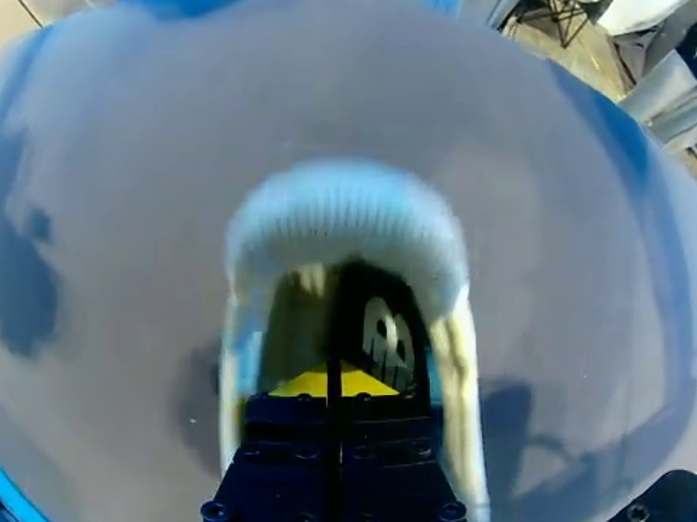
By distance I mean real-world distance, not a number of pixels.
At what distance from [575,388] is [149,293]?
0.295 meters

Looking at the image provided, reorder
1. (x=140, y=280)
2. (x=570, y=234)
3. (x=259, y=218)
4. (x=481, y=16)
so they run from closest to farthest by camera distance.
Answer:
(x=259, y=218), (x=140, y=280), (x=570, y=234), (x=481, y=16)

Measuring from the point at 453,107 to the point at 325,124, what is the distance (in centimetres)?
9.0

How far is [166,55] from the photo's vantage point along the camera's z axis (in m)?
0.177

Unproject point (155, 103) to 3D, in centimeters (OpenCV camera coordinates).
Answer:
(-14.3, -11.6, 17.1)

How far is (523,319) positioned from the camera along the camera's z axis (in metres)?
0.167

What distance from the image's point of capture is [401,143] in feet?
0.578

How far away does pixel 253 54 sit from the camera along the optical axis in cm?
18.0

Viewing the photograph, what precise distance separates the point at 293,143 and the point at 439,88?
111 mm

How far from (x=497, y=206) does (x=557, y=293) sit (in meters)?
0.074

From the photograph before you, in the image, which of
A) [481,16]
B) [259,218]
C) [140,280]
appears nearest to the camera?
[259,218]

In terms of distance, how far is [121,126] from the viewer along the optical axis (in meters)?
0.167

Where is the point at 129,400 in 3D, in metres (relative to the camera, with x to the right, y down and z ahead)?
(-0.141, 0.094, 0.146)

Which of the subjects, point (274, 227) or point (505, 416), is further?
point (505, 416)

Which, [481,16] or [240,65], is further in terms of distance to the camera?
[481,16]

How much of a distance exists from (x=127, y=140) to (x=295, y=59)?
137 millimetres

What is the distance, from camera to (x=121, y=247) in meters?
0.158

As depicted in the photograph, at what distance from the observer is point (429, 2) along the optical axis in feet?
1.317

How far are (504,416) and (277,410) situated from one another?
15.7 cm

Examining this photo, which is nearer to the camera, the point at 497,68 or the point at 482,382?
the point at 482,382

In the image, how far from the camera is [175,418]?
0.148m

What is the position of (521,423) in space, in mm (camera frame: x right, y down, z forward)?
(116, 109, 158)

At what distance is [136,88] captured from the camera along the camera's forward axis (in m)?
0.172
